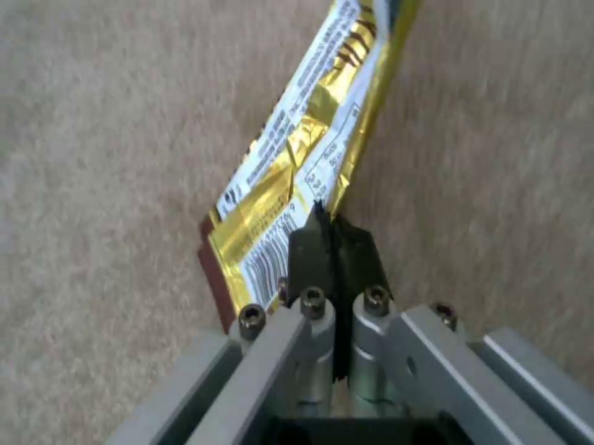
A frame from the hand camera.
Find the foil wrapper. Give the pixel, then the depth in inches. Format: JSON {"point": [297, 161], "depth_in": 5.3}
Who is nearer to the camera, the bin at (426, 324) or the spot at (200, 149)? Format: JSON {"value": null}
